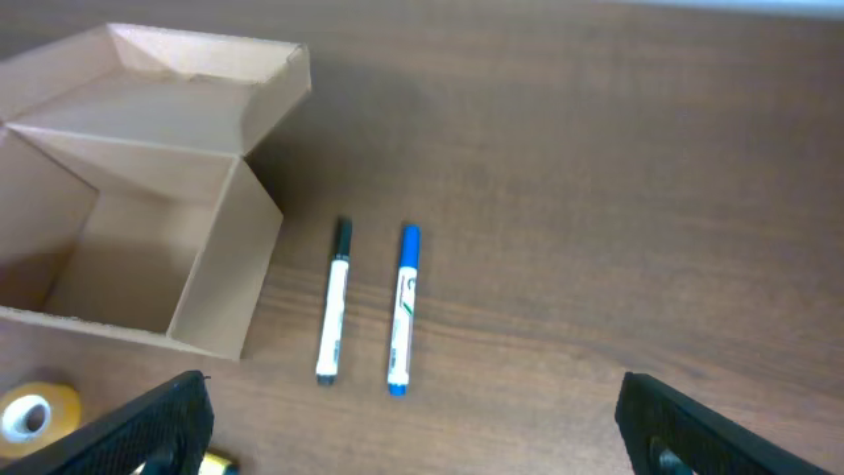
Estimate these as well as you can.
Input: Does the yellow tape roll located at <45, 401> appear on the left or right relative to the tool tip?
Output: In this image, the yellow tape roll located at <45, 401> sits on the gripper's left.
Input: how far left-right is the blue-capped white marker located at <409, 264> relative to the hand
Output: The side offset from the fingertips to the blue-capped white marker located at <409, 264> works out to 0.9 cm to the left.
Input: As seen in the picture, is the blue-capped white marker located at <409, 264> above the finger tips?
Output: Yes.
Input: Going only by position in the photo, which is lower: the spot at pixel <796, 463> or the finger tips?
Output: The spot at pixel <796, 463> is lower in the photo.
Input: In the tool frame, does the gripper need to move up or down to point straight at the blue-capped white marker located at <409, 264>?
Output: In gripper coordinates, the vertical direction toward the blue-capped white marker located at <409, 264> is down.
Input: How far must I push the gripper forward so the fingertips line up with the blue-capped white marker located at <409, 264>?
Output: Ignoring sideways offset, the blue-capped white marker located at <409, 264> is ahead of the fingertips along the tool axis by 24.8 cm.
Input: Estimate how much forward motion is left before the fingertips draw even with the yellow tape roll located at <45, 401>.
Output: Measured along the approach axis, the fingertips are short of the yellow tape roll located at <45, 401> by 17.1 cm.
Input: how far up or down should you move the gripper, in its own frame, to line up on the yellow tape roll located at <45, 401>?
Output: In the wrist camera image, the vertical offset of the yellow tape roll located at <45, 401> from the gripper's pointing line is 18.2 cm down.
